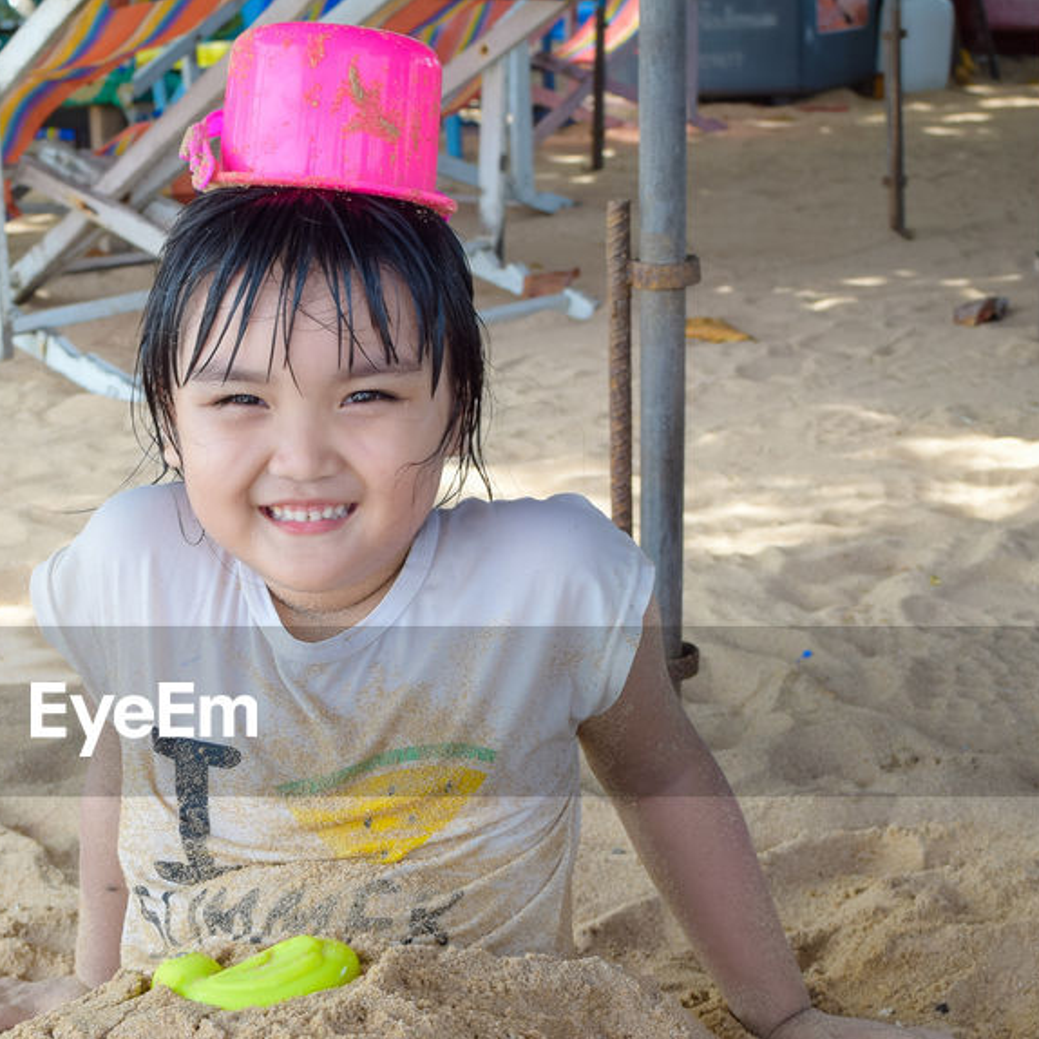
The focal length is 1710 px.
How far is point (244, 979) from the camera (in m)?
1.526
